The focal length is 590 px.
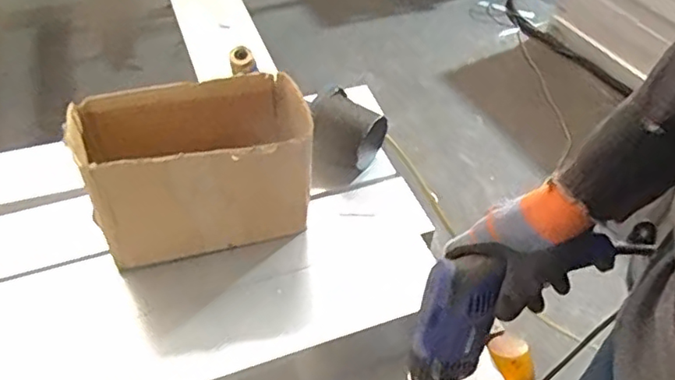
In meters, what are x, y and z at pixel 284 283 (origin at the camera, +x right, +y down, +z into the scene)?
(-0.062, 0.110, 0.694)

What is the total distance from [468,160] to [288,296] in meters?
1.296

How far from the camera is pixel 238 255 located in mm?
716

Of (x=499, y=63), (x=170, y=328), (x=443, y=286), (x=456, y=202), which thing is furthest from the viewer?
(x=499, y=63)

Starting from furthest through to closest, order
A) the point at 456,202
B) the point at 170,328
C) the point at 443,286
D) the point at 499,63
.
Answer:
the point at 499,63
the point at 456,202
the point at 170,328
the point at 443,286

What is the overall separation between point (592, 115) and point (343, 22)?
1028 millimetres

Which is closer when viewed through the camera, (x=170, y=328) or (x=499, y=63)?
(x=170, y=328)

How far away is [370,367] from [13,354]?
0.411m

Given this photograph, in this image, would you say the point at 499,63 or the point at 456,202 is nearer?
the point at 456,202

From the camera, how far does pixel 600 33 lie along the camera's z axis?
81.68 inches

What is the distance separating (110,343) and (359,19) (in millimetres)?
1973

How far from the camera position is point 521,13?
2394 millimetres

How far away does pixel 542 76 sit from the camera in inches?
88.81

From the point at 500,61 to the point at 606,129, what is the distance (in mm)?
1917

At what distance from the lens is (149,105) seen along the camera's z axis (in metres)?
0.667

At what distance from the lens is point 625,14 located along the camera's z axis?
2.056m

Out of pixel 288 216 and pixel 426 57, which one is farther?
pixel 426 57

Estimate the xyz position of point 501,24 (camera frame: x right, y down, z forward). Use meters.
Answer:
(0.668, -0.674, 2.395)

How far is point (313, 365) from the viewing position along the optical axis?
2.120 ft

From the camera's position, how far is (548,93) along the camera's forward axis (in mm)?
2209

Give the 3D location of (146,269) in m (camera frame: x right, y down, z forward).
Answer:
(-0.218, 0.091, 0.674)

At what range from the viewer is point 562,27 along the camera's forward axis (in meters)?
2.325

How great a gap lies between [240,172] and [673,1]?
196.4 centimetres
